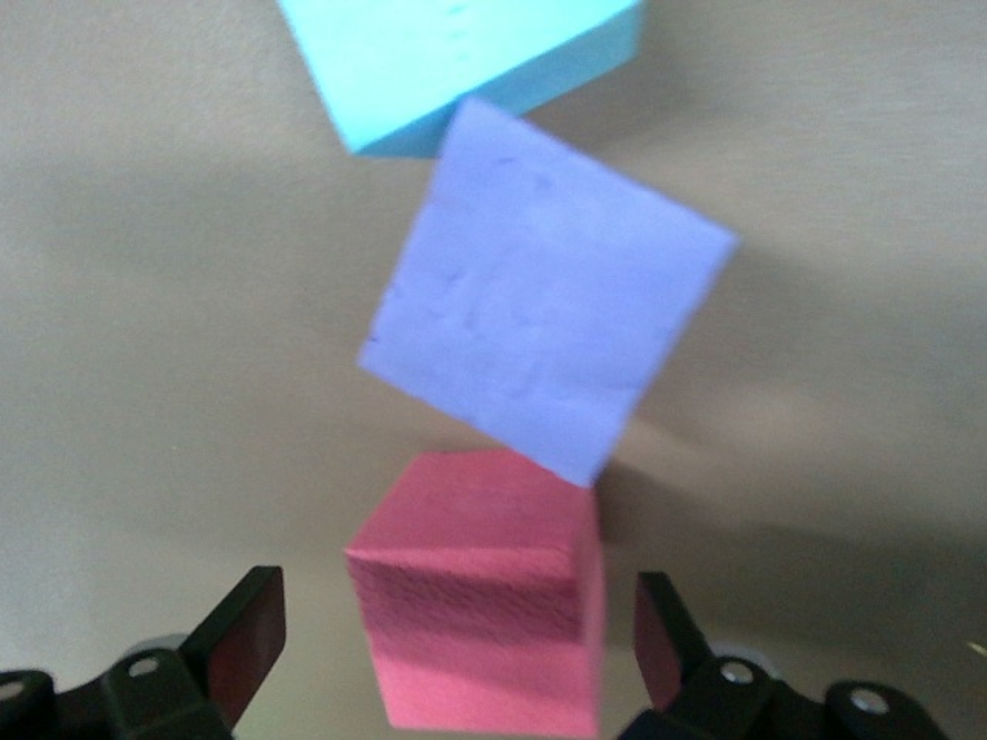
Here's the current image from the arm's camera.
the purple block at (549, 281) est. width = 5.8 cm
the light blue block at (392, 62) depth value = 11.5 cm
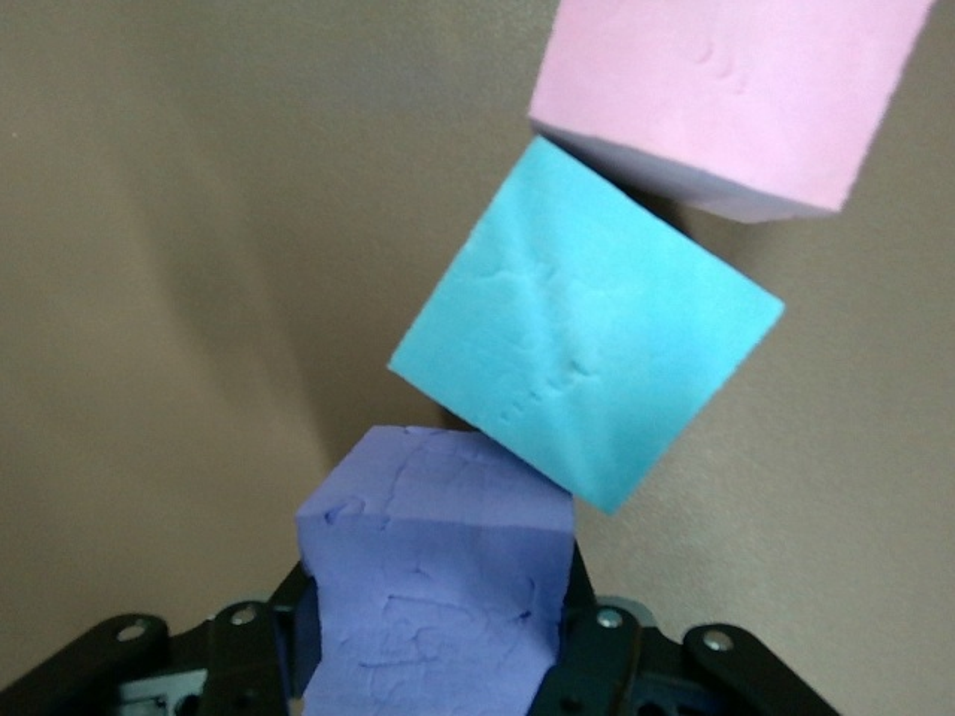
the light blue block at (582, 328) est. width = 6.0 cm
the purple block at (436, 540) depth value = 12.2 cm
